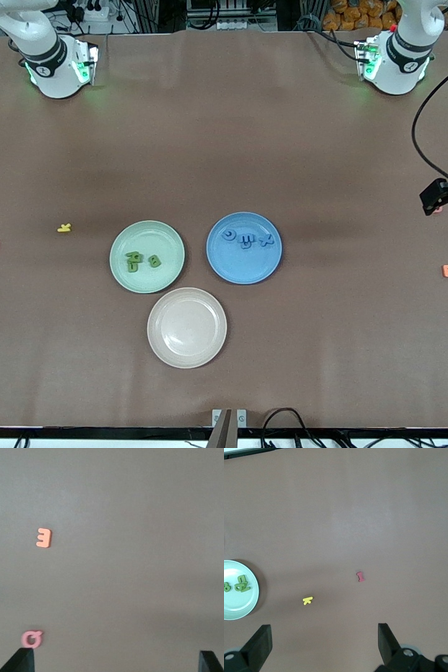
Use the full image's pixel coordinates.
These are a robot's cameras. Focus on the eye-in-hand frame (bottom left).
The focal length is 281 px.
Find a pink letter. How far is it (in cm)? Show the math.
Location: (31, 639)
Endpoints: (21, 639), (42, 639)
Apparent size = 42 − 21 = 21 px
Real size ≈ 3.7 cm
Distance from the camera = focal length × real size ÷ apparent size = 281 × 3.7 ÷ 21 = 49.5 cm
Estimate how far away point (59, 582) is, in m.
0.492
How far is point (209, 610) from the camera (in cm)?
49.4
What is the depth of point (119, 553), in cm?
48.9
